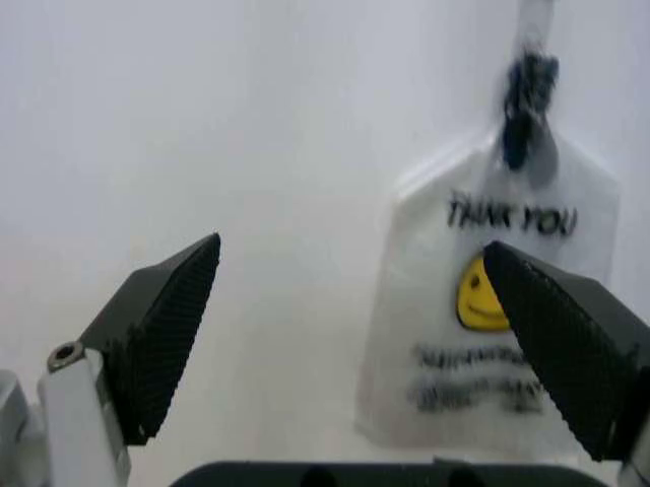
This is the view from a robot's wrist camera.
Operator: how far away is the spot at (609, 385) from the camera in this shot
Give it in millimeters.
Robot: It's roughly 73 millimetres from the lens.
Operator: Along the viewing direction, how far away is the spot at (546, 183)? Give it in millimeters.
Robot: The camera is 410 millimetres from the spot at (546, 183).
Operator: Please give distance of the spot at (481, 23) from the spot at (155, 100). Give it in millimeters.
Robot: roughly 375 millimetres
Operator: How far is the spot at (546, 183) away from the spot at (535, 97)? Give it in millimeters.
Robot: Looks like 82 millimetres.
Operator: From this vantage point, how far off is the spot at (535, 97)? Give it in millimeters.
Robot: The spot at (535, 97) sits about 383 millimetres away.
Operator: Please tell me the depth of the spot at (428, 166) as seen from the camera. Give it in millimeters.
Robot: That's 403 millimetres.
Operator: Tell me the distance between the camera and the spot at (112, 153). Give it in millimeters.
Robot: 367 millimetres, roughly.
